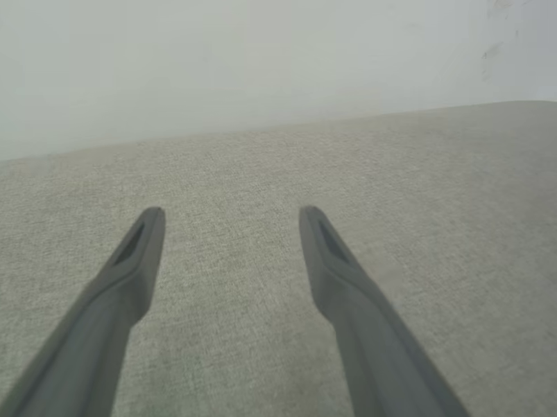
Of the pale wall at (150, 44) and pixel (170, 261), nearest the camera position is pixel (170, 261).
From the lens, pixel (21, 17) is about 36.6 cm away.
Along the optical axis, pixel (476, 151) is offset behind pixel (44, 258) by 14.2 cm.
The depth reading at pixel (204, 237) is 20.7 cm.
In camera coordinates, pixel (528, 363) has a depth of 15.8 cm.
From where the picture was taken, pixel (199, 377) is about 13.9 cm away.
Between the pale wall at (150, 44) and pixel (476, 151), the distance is 41.2 cm.
